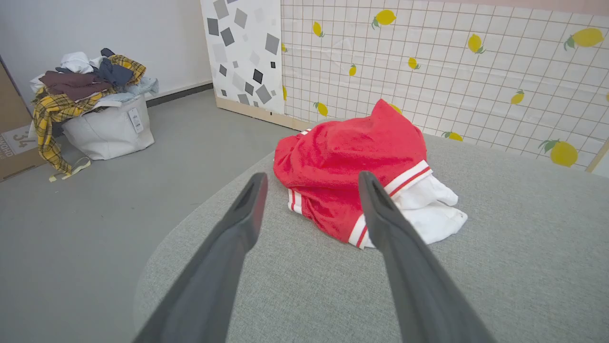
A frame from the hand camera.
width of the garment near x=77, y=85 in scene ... 10.9cm
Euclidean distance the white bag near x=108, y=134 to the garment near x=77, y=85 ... 23.2cm
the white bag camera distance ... 104.1cm
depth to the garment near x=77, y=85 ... 89.1cm
